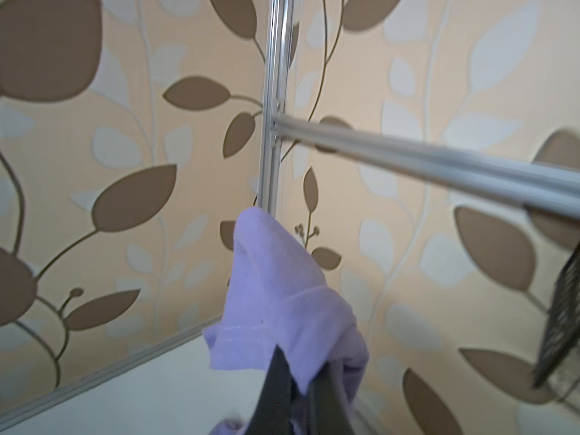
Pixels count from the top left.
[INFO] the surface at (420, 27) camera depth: 282mm
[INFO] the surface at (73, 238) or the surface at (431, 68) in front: the surface at (431, 68)
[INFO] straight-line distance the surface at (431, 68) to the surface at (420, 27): 49mm
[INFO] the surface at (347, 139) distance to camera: 369mm
